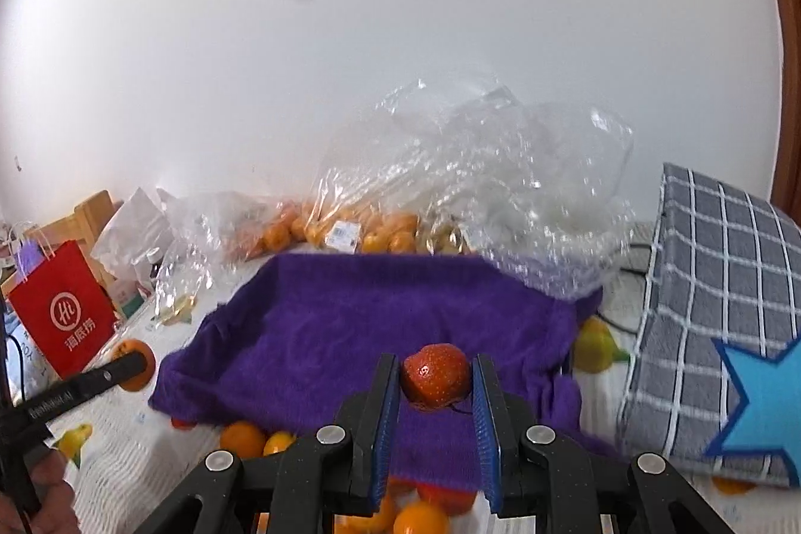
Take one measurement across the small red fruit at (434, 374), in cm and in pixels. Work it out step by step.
True size ≈ 2.1 cm
Edges: (425, 346), (445, 406)
Apparent size = √((445 - 425)² + (406 - 346)²) = 63 px
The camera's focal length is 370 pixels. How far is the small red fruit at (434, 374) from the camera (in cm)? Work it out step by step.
Depth = focal length × true size / apparent size = 370 × 2.1 / 63 = 12.3 cm
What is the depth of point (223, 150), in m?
0.578
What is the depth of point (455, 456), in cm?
19.1
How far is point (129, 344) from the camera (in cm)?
20.2
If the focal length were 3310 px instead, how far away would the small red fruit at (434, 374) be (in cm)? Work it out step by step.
Depth = focal length × true size / apparent size = 3310 × 2.1 / 63 = 110.3 cm
